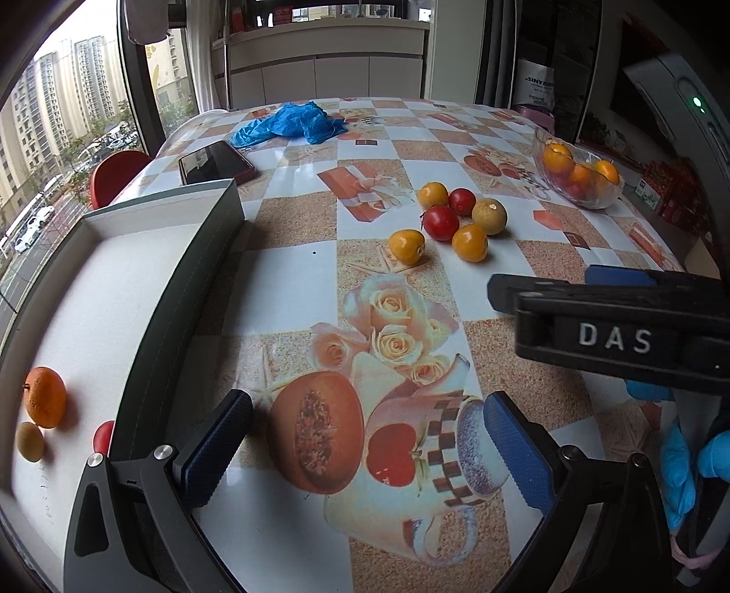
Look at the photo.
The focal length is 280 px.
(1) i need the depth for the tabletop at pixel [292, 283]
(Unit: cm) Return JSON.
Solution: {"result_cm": 15.3}
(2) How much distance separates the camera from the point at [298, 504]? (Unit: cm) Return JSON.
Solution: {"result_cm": 8.8}
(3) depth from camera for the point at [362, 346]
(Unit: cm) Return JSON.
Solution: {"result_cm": 13.0}
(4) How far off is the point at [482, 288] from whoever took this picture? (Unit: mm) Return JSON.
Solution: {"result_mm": 154}
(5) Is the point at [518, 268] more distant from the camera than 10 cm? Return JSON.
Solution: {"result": true}
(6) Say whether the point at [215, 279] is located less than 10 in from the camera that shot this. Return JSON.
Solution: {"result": true}
